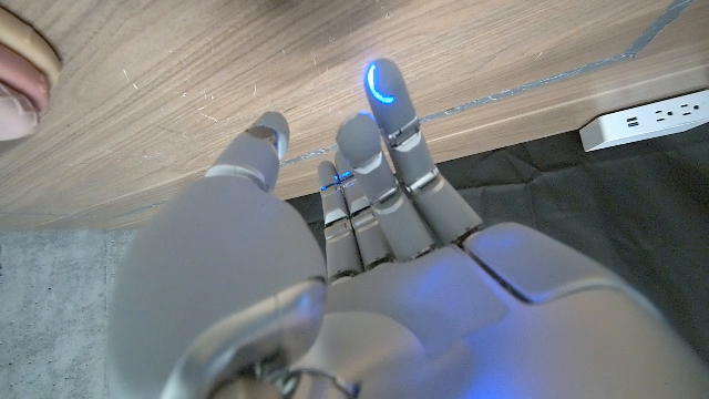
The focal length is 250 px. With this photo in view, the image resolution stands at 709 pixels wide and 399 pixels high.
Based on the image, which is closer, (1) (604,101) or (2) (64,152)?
(2) (64,152)

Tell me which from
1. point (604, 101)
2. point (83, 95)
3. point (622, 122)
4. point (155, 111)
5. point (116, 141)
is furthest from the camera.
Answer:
point (622, 122)

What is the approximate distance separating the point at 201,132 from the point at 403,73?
0.794 ft

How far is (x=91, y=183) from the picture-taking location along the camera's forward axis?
405mm

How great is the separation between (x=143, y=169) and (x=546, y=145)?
73.3cm

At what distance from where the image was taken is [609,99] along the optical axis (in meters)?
0.371

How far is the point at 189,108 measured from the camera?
24.9 cm

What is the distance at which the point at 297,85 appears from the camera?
0.239 m

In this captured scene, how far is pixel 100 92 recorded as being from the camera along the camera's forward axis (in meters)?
0.210

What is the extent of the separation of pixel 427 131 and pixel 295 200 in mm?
469

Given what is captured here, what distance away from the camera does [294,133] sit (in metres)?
0.334

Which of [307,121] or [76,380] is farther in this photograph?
[76,380]

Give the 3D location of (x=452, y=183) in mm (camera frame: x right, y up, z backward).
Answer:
(238, 48, -569)

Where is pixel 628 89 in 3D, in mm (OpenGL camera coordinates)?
(393, 151, -347)

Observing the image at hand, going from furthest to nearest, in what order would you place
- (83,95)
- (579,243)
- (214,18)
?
1. (579,243)
2. (83,95)
3. (214,18)

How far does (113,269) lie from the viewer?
2.678 ft

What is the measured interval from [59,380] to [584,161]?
4.512 ft

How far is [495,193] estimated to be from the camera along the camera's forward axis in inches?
20.93

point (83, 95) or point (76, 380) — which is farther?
point (76, 380)

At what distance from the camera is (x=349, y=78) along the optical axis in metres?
0.238

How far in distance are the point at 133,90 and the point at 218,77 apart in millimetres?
75

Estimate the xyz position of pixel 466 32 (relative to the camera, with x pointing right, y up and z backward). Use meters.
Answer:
(0.098, 0.133, -0.205)

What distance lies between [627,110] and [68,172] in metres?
0.871
